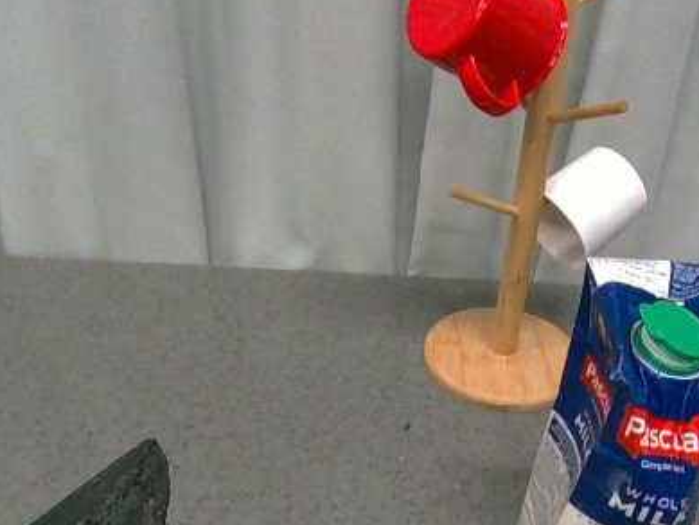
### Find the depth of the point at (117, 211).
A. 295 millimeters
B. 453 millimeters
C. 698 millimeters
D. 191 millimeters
C.

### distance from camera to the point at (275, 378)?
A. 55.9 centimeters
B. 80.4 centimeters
A.

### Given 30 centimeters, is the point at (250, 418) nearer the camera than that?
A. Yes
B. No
B.

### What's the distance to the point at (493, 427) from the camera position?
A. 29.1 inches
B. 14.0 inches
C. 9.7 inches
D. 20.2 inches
D.

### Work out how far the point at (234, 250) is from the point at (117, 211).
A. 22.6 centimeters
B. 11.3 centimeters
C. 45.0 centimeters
B.

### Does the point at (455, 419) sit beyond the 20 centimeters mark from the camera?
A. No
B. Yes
B.

